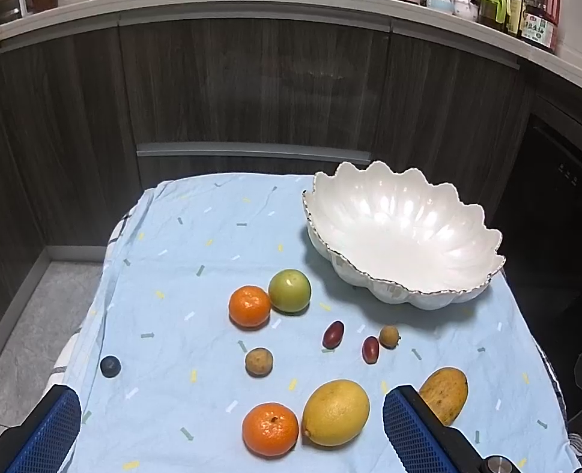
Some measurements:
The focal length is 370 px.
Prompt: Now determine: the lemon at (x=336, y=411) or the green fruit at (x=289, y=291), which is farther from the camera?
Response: the green fruit

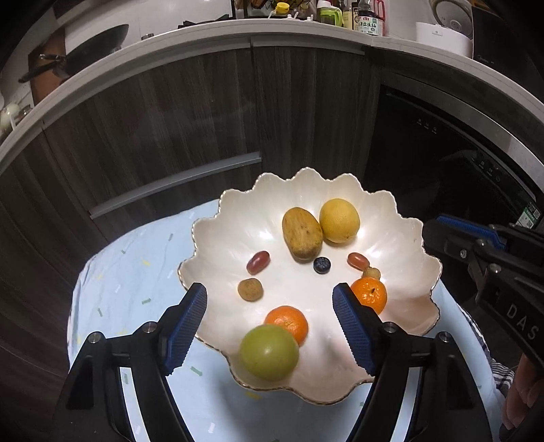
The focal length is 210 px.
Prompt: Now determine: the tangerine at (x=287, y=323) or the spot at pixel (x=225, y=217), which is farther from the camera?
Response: the spot at pixel (x=225, y=217)

